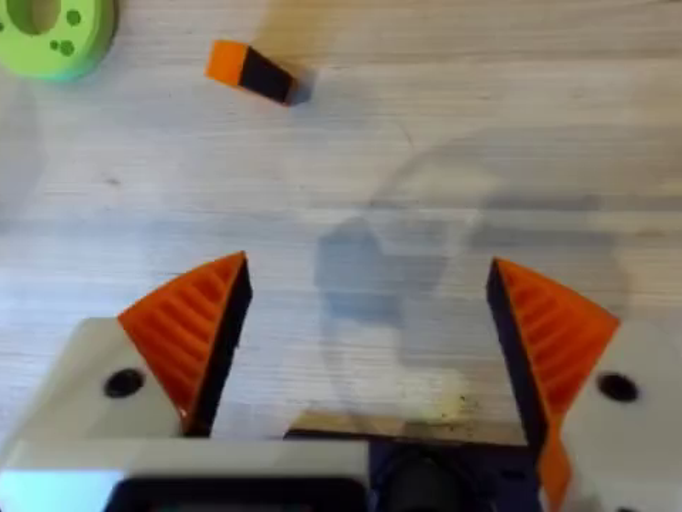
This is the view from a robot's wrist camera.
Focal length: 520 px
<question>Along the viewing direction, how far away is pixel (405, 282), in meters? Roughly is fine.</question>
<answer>0.34</answer>
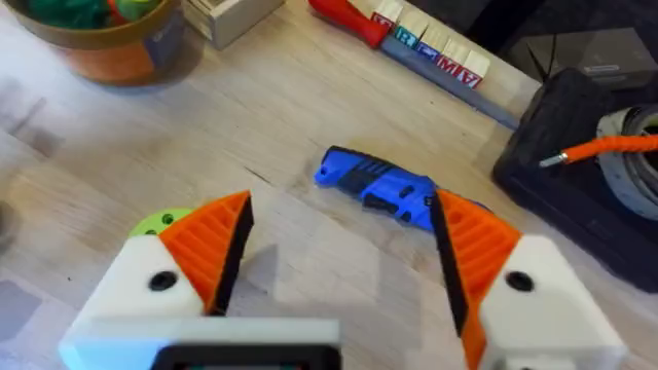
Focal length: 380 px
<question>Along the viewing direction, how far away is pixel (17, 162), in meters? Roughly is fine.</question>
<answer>0.34</answer>
